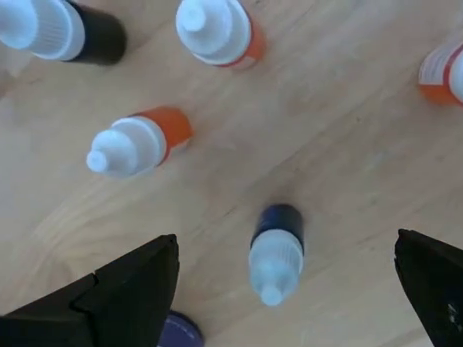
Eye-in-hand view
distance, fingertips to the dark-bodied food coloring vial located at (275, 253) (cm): 1.0
